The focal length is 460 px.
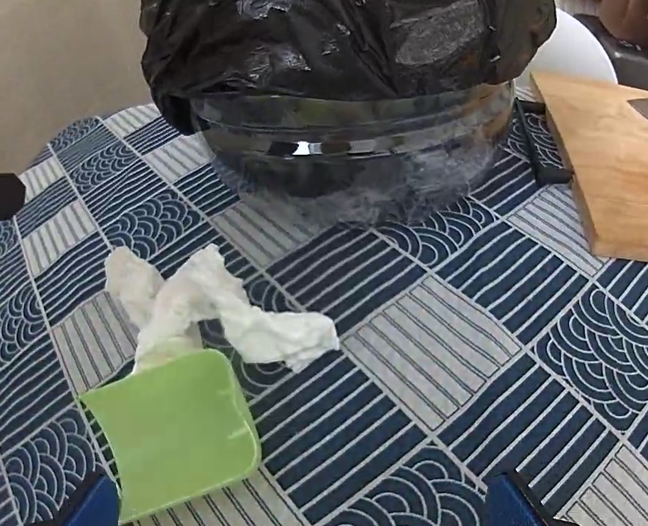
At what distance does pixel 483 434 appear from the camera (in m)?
0.205

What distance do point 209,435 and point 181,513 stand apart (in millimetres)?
51

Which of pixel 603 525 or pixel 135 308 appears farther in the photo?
pixel 135 308

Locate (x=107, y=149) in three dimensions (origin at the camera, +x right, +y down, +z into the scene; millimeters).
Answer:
(-238, -137, 468)

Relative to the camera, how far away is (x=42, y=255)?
360 mm

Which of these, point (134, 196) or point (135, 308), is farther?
point (134, 196)

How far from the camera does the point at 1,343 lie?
0.975 ft

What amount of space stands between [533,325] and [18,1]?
0.958m

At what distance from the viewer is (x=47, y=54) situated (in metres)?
0.730

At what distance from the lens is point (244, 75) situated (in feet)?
0.671

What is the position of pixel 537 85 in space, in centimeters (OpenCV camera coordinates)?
(20.8, -18.2, 39.4)

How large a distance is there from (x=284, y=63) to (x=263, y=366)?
0.160m

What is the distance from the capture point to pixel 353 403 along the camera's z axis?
0.227m

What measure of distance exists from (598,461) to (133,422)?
0.775 ft

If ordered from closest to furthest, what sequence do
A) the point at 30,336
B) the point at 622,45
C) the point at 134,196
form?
1. the point at 30,336
2. the point at 134,196
3. the point at 622,45

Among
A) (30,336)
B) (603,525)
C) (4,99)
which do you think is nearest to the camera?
(603,525)

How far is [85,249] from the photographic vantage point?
1.142 ft

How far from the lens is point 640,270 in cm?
25.7

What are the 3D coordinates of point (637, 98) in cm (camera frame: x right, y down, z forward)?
(32.4, -18.8, 37.8)

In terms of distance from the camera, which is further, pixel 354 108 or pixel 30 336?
pixel 30 336

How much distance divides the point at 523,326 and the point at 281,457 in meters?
0.152

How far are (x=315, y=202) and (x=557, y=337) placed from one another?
0.167 metres

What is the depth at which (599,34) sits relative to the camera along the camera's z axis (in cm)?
81.1
